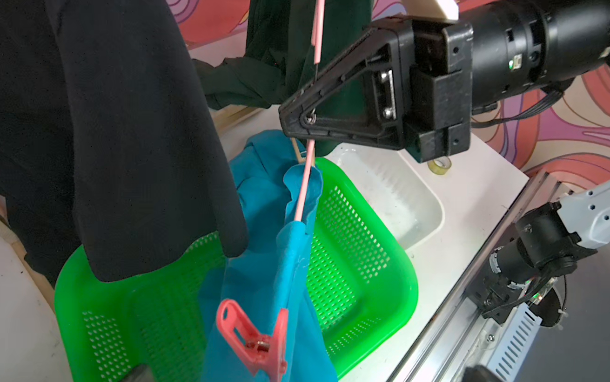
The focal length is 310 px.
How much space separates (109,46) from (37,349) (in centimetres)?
39.4

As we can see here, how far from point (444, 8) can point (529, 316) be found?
0.528 meters

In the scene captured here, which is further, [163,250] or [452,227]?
[452,227]

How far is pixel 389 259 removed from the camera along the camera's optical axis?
41.8cm

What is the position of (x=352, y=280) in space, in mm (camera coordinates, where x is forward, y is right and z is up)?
(473, 74, -128)

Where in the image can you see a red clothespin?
[259,348]

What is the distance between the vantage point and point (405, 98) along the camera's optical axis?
191mm

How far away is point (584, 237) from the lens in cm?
40.0

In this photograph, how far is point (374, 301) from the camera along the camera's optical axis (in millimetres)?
439

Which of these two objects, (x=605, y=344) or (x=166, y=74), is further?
(x=605, y=344)

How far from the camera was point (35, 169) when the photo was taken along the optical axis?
33.4 centimetres

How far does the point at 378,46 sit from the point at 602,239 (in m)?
0.424

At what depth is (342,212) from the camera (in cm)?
47.0

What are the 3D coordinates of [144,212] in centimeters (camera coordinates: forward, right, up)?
(21.7, -11.2, -1.4)

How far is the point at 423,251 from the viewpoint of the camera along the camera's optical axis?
0.535 metres

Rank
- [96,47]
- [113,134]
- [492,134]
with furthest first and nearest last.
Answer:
[492,134]
[113,134]
[96,47]

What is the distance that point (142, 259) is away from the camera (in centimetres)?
24.9

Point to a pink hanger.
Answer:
(305, 187)
